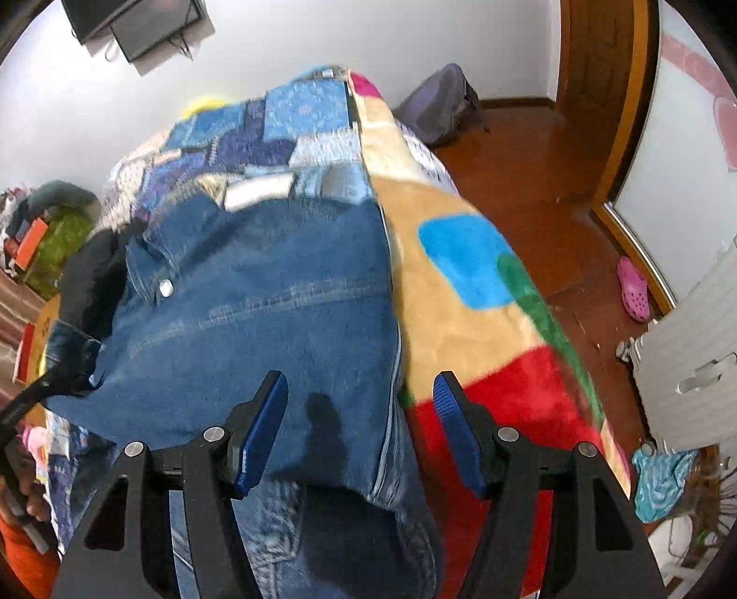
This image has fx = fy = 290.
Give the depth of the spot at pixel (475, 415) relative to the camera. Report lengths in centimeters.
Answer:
8.2 cm
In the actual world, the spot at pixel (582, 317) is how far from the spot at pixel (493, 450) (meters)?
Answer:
0.886 m
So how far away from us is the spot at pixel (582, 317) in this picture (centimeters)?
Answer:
70.1 cm
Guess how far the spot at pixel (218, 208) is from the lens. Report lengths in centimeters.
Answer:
25.9 cm
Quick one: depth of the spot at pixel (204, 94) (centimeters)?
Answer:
93.7 cm
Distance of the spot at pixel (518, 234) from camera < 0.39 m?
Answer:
nope
